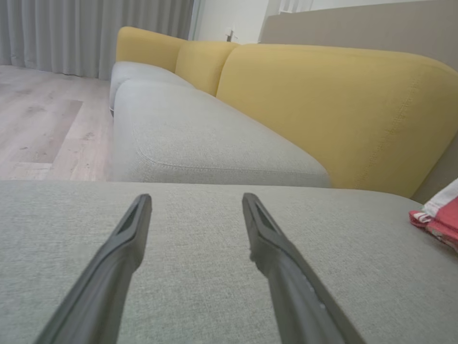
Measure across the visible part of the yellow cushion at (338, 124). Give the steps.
True size ~ 41.0 cm
Edge pixels: (331, 179), (348, 49)
Size in pixels = sqrt((348 - 331)**2 + (179 - 49)**2) = 131 px
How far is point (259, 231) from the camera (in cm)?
8.3
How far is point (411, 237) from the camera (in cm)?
30.9
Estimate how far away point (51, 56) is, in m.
2.793
